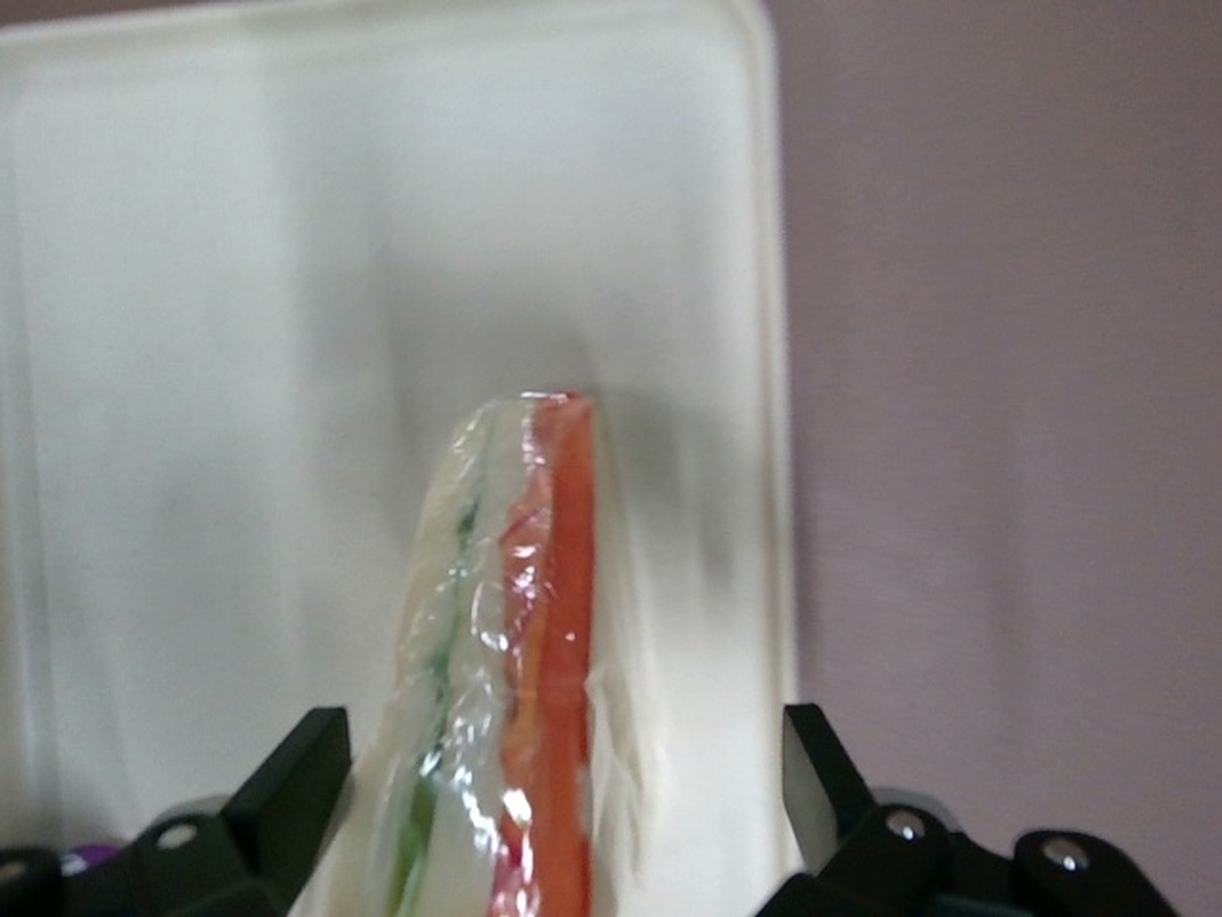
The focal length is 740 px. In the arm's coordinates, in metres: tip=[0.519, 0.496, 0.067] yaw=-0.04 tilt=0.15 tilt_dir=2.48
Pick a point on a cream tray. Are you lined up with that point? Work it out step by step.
Cream tray: at (189, 287)
Where the gripper would land: (573, 712)
Gap right in the image ≈ -0.137 m
Gap up in the image ≈ 0.110 m
Image right, in the arm's axes = (cos(yaw), sin(yaw)) = (cos(-0.04), sin(-0.04)) = (0.999, -0.040)
Image up, in the arm's axes = (-sin(yaw), cos(yaw)) = (0.040, 0.999)
Move = gap right × image right + gap up × image up = -0.137 × (0.999, -0.040) + 0.110 × (0.040, 0.999) = (-0.132, 0.115) m
Target = tip + move = (0.519, 0.496) + (-0.132, 0.115) = (0.387, 0.611) m
Distance to move = √((-0.132)² + 0.115²) = 0.175 m
Lined up (within 0.02 m)? 0.175 ≥ 0.02, so no
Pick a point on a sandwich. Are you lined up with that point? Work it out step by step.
Sandwich: at (526, 648)
Where the gripper would land: (573, 712)
Gap right in the image ≈ -0.007 m
Gap up in the image ≈ 0.018 m
Image right, in the arm's axes = (cos(yaw), sin(yaw)) = (cos(-0.04), sin(-0.04)) = (0.999, -0.040)
Image up, in the arm's axes = (-sin(yaw), cos(yaw)) = (0.040, 0.999)
Move = gap right × image right + gap up × image up = -0.007 × (0.999, -0.040) + 0.018 × (0.040, 0.999) = (-0.006, 0.018) m
Target = tip + move = (0.519, 0.496) + (-0.006, 0.018) = (0.513, 0.514) m
Distance to move = √((-0.006)² + 0.018²) = 0.019 m
Lined up (within 0.02 m)? 0.019 < 0.02, so yes
